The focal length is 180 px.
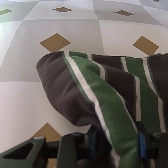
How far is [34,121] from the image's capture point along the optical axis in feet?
0.66

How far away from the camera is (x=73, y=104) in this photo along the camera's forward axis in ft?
0.48

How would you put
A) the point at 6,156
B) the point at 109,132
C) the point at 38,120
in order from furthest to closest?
the point at 38,120 > the point at 109,132 > the point at 6,156

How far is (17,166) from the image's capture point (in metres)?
0.07

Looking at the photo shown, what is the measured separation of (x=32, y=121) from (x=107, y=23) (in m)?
0.26

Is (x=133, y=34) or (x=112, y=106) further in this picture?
(x=133, y=34)

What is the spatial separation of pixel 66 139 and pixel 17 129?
0.12 m

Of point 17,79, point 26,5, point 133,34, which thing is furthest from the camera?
point 26,5

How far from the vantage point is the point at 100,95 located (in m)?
0.14

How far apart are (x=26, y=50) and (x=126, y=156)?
0.24 m

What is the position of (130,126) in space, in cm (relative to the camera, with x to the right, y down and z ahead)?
(3.3, 3.1, 12.1)

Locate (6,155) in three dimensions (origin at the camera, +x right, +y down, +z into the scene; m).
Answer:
(-0.042, 0.036, 0.079)

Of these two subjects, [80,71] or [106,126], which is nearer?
[106,126]

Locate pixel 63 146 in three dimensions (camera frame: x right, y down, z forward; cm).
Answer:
(-1.1, 3.2, 8.7)

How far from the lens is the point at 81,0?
51.0 centimetres

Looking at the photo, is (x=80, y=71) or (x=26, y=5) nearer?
(x=80, y=71)

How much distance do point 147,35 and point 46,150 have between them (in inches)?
12.83

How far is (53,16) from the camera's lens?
393 millimetres

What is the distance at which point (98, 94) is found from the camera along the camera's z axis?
0.14m

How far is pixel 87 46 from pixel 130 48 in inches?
3.12

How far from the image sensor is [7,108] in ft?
0.69

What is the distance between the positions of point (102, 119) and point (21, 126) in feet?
0.38

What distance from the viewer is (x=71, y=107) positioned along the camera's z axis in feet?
0.48
